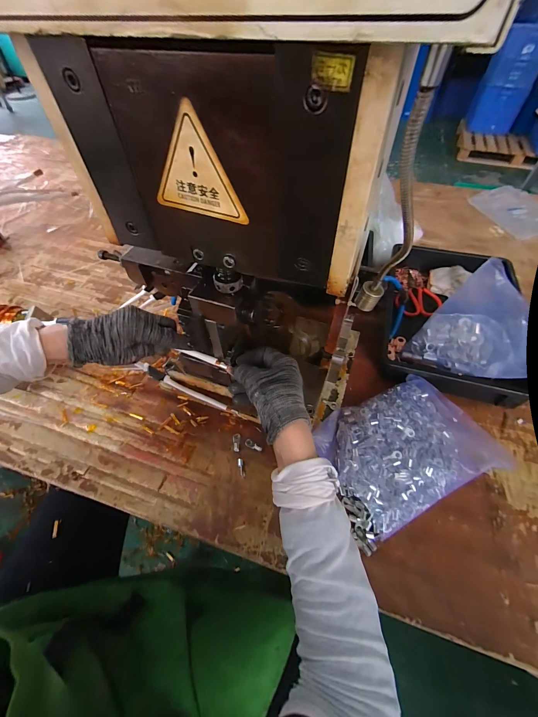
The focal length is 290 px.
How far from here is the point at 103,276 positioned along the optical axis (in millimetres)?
718

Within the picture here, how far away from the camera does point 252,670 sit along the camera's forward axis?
1.310 ft

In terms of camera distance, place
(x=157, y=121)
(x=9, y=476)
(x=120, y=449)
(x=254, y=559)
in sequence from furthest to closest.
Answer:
(x=9, y=476) → (x=120, y=449) → (x=254, y=559) → (x=157, y=121)

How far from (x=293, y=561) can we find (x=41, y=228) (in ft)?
3.535

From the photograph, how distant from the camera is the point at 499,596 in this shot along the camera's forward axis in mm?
337

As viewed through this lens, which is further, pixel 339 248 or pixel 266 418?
pixel 266 418

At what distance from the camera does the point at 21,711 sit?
0.206 meters

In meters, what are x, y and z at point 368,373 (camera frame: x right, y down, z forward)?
(0.180, 0.027, 0.523)

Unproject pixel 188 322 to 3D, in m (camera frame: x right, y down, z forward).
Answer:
(-0.090, -0.040, 0.325)

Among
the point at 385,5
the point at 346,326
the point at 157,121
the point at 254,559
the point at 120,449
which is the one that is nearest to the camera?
the point at 385,5

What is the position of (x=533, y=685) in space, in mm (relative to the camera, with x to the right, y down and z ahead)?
(750, 925, 817)

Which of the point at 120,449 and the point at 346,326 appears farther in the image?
the point at 346,326

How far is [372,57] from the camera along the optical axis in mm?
133

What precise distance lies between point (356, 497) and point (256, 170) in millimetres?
397

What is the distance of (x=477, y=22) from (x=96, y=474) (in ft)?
1.798

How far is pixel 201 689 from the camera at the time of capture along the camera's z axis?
40.2 centimetres

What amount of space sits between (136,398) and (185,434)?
0.120 meters

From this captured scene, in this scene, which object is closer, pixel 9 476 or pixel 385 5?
pixel 385 5

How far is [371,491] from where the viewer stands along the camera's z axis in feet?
1.288

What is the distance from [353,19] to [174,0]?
0.076m

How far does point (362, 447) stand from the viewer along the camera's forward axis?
41.7 cm

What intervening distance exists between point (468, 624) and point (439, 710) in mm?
836

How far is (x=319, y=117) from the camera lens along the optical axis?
0.156m
